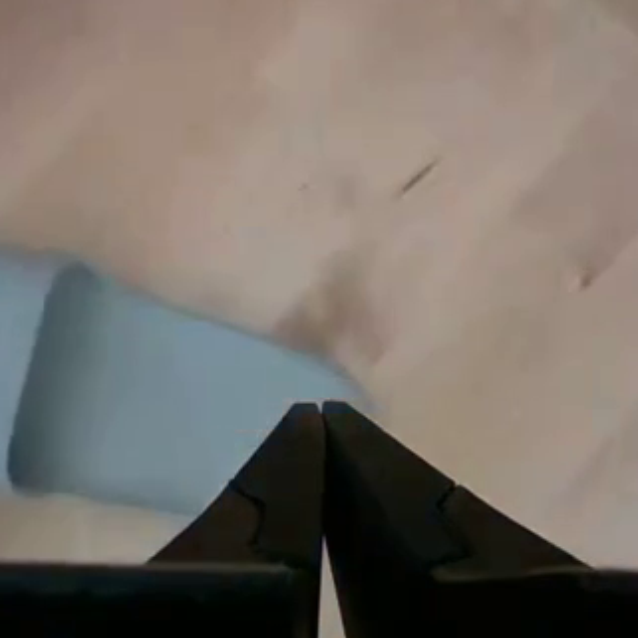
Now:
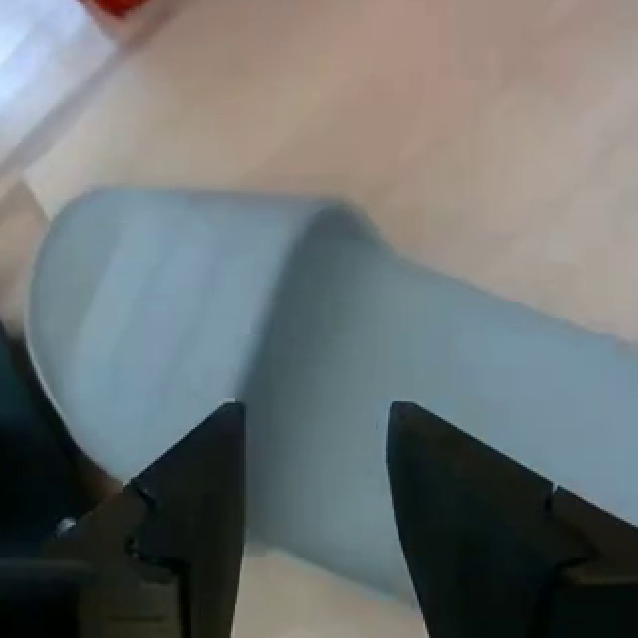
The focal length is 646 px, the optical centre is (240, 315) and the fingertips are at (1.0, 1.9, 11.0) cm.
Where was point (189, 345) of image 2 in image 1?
out of view
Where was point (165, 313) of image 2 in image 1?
out of view
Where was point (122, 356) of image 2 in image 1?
out of view
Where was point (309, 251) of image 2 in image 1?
[61, 296]
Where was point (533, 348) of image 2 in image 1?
[203, 347]
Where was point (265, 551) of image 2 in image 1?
[44, 495]
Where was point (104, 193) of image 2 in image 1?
out of view
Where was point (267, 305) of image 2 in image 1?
[35, 338]
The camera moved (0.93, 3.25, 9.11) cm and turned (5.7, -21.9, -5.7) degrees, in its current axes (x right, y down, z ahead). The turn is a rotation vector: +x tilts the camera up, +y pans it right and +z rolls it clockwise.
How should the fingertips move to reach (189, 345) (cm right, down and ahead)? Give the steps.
Same point in image 1: out of view, so can't triangulate
Estimated depth ≈ 17.0 cm
Right of the camera = (x - centre x) · depth / focal length = (189 - 240) · 17.0 / 646 = -1.3 cm
Down from the camera = (y - centre y) · depth / focal length = (345 - 315) · 17.0 / 646 = 0.8 cm
Offset = (right, down, depth) - fingertips = (-1.3, 0.8, 17.0) - (1.0, 1.9, 11.0) = (-2.3, -1.1, 6.0) cm
Between the fingers? no
